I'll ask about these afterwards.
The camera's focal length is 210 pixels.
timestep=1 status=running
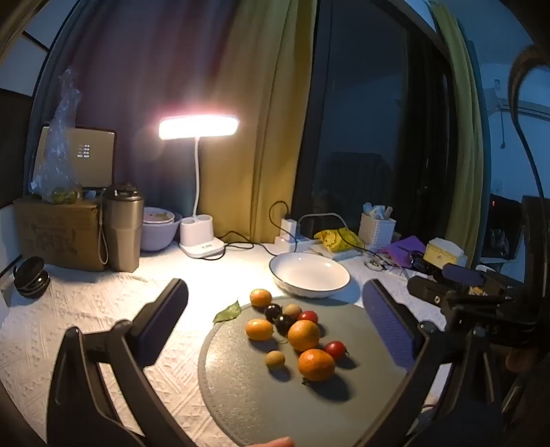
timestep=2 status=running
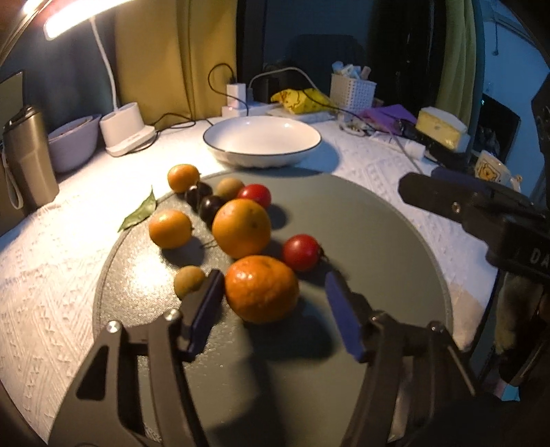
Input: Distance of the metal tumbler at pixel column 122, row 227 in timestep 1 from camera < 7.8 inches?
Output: No
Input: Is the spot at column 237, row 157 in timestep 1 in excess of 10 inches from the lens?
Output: Yes
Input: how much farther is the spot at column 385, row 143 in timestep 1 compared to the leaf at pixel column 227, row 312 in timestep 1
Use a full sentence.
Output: From the camera, the spot at column 385, row 143 in timestep 1 is more distant than the leaf at pixel column 227, row 312 in timestep 1 by 22.2 inches.
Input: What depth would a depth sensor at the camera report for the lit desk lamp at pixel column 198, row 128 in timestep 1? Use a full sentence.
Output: The lit desk lamp at pixel column 198, row 128 in timestep 1 is at a depth of 13.8 inches.
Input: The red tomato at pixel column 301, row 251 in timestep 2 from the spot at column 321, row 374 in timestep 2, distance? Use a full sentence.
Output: Going straight from the red tomato at pixel column 301, row 251 in timestep 2 to the spot at column 321, row 374 in timestep 2 covers 3.3 inches.
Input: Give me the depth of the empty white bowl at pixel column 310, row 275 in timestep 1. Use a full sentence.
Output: The z-distance from the camera to the empty white bowl at pixel column 310, row 275 in timestep 1 is 18.3 inches.
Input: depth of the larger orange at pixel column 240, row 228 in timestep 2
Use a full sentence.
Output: From the lens, the larger orange at pixel column 240, row 228 in timestep 2 is about 5.4 inches away.
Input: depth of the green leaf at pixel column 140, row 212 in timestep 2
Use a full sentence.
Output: From where the picture was taken, the green leaf at pixel column 140, row 212 in timestep 2 is about 7.5 inches away.
